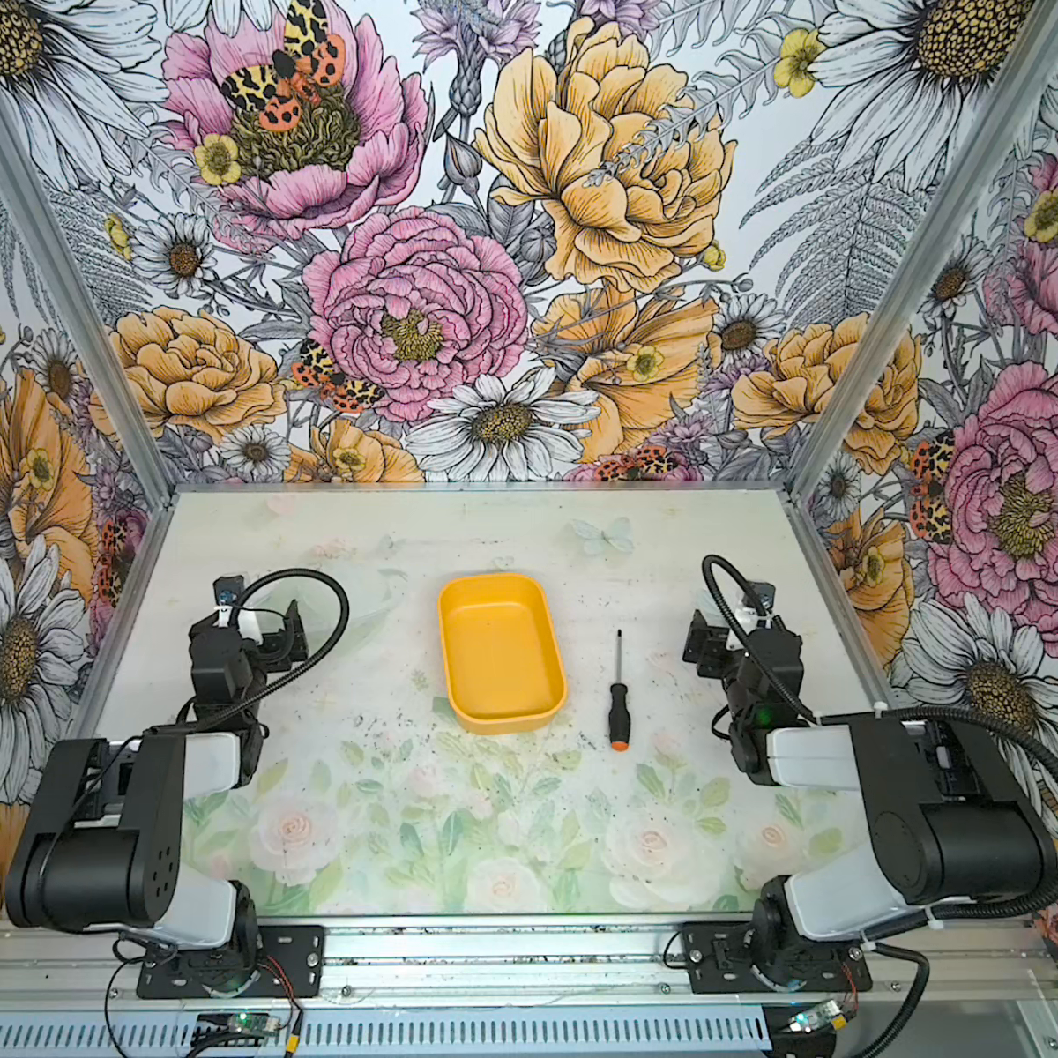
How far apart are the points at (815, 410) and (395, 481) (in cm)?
75.3
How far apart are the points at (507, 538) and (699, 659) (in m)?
0.403
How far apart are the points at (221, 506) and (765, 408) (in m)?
0.978
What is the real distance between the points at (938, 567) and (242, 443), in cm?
111.6
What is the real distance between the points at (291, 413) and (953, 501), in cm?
100.4
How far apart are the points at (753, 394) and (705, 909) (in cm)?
79.6
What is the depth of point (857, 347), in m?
1.058
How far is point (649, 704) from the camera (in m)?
0.966
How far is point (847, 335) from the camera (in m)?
1.050
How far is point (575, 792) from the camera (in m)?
0.883
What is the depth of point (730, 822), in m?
0.861
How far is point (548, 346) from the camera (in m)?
1.060
